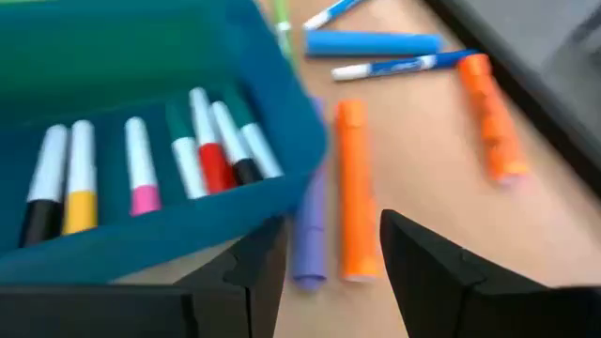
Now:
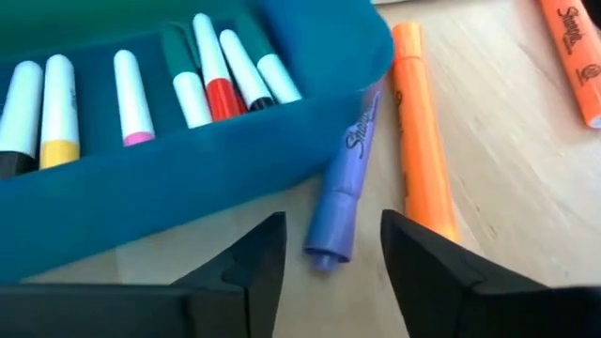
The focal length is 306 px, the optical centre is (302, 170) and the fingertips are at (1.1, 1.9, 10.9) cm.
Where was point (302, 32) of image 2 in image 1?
[275, 110]
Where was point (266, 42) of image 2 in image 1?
[247, 112]
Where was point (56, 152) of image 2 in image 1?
[80, 201]
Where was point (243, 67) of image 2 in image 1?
[229, 133]
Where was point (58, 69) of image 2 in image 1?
[83, 133]
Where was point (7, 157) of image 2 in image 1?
[39, 204]
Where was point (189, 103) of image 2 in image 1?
[185, 163]
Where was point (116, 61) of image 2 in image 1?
[128, 126]
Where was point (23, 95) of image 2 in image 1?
[52, 154]
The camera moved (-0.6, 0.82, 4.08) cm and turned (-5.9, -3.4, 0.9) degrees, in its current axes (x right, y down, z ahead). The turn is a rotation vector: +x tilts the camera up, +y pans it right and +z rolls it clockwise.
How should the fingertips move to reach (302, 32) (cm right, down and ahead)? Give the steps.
Same point in image 1: (275, 110)
Lens distortion: small
Corrected for the turn = (275, 110) rotated by (5.9, 3.4, -0.9) degrees = (292, 77)
Disparity in y = 77 - 32 = 45 px
Pixels from centre = 77 - 170 = -93 px
Depth = (focal length * move down - pixels from centre * move ahead) / disparity = (306 * 0.82 - (-93) * 4.08) / 45 = (250.92 - (-379.44)) / 45 = 630.36 / 45 = 14.0 cm
Right of the camera = (x - centre x) * depth / focal length = (302 - 302) * 14.0 / 306 = 0.0 cm
Down from the camera = (y - centre y) * depth / focal length = (32 - 170) * 14.0 / 306 = -6.3 cm
Offset = (right, down, depth) - fingertips = (0.0, -6.3, 14.0) - (1.1, 1.9, 10.9) = (-1.1, -8.2, 3.1) cm
Would the fingertips close on that exact spot? no
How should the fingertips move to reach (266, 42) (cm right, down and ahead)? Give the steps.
Same point in image 1: (247, 112)
Lens distortion: small
Corrected for the turn = (247, 112) rotated by (5.9, 3.4, -0.9) degrees = (263, 80)
Disparity in y = 80 - 42 = 38 px
Pixels from centre = 80 - 170 = -90 px
Depth = (focal length * move down - pixels from centre * move ahead) / disparity = (306 * 0.82 - (-90) * 4.08) / 38 = (250.92 - (-367.2)) / 38 = 618.12 / 38 = 16.3 cm
Right of the camera = (x - centre x) * depth / focal length = (266 - 302) * 16.3 / 306 = -1.9 cm
Down from the camera = (y - centre y) * depth / focal length = (42 - 170) * 16.3 / 306 = -6.8 cm
Offset = (right, down, depth) - fingertips = (-1.9, -6.8, 16.3) - (1.1, 1.9, 10.9) = (-3.0, -8.7, 5.4) cm
Would the fingertips close on that exact spot? no
